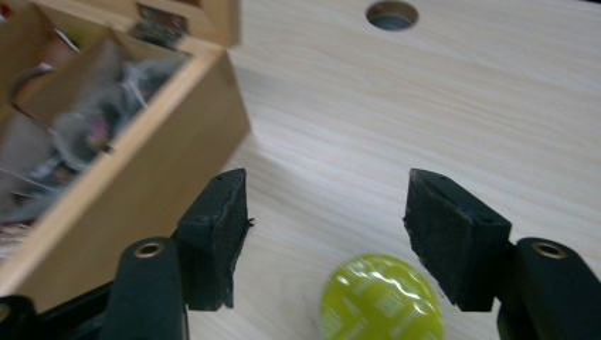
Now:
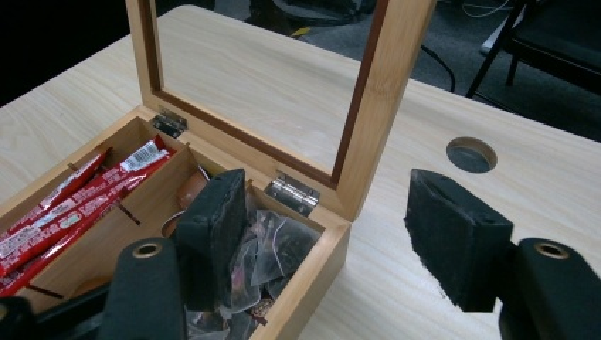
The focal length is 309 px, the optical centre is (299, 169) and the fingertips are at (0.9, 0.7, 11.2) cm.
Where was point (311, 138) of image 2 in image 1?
out of view
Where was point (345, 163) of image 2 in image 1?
out of view
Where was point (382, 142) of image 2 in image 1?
out of view
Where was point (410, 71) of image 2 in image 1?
out of view
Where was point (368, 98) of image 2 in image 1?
out of view
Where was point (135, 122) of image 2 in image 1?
out of view
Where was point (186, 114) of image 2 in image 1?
out of view
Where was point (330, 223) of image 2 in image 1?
[202, 50]
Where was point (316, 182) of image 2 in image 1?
[180, 3]
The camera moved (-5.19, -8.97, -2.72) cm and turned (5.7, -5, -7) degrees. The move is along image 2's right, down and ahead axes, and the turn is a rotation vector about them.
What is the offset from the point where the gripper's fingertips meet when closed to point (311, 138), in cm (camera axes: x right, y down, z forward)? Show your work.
Same point in image 1: out of view, so can't triangulate
Depth: about 20.9 cm
Right of the camera = (x - centre x) * depth / focal length = (311 - 299) * 20.9 / 309 = 0.8 cm
Down from the camera = (y - centre y) * depth / focal length = (138 - 169) * 20.9 / 309 = -2.1 cm
From the fingertips = (right, down, depth) - fingertips = (0.8, -2.1, 20.9) - (0.9, 0.7, 11.2) = (-0.1, -2.8, 9.7) cm
Would closing now pinch that exact spot? no
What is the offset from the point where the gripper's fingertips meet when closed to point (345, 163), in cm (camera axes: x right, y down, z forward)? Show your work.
Same point in image 1: out of view, so can't triangulate
Depth: about 19.1 cm
Right of the camera = (x - centre x) * depth / focal length = (345 - 299) * 19.1 / 309 = 2.8 cm
Down from the camera = (y - centre y) * depth / focal length = (163 - 169) * 19.1 / 309 = -0.4 cm
From the fingertips = (right, down, depth) - fingertips = (2.8, -0.4, 19.1) - (0.9, 0.7, 11.2) = (1.9, -1.1, 7.9) cm
Would closing now pinch that exact spot? no
